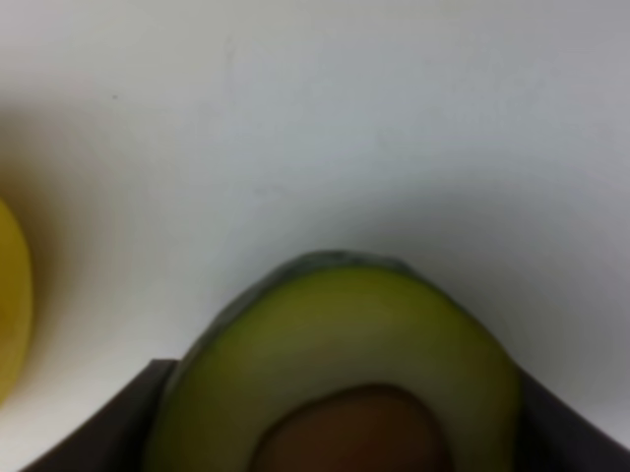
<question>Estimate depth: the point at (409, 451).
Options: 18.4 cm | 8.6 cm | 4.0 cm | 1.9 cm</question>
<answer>8.6 cm</answer>
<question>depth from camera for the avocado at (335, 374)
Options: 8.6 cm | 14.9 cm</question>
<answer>8.6 cm</answer>
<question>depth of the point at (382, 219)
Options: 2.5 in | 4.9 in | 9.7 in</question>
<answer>4.9 in</answer>
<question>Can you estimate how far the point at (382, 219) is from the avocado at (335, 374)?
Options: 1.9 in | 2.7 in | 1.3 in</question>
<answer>1.9 in</answer>
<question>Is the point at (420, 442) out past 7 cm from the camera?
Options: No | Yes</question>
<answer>Yes</answer>
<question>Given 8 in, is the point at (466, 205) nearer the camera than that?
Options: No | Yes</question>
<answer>Yes</answer>
